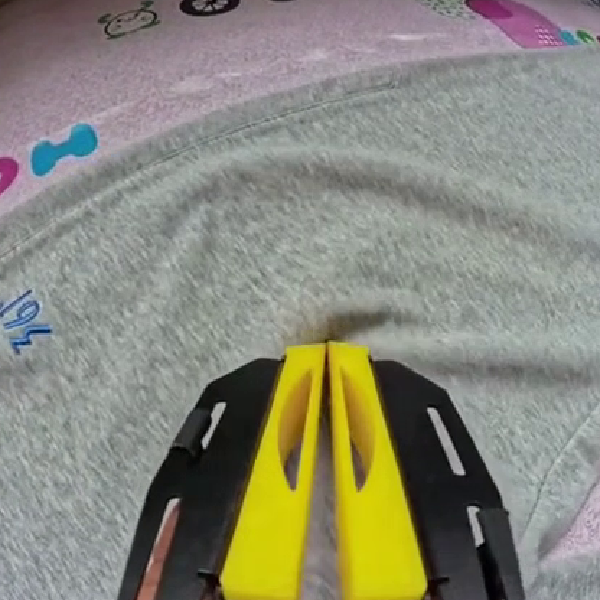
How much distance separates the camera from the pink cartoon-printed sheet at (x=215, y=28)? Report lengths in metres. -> 0.322
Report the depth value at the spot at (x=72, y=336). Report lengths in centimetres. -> 18.8
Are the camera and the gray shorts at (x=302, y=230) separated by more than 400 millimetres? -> No.
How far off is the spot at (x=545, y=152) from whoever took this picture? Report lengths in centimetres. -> 26.9
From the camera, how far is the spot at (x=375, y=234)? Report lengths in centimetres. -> 21.9
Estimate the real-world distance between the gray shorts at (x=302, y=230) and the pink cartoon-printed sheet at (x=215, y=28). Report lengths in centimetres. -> 24.7
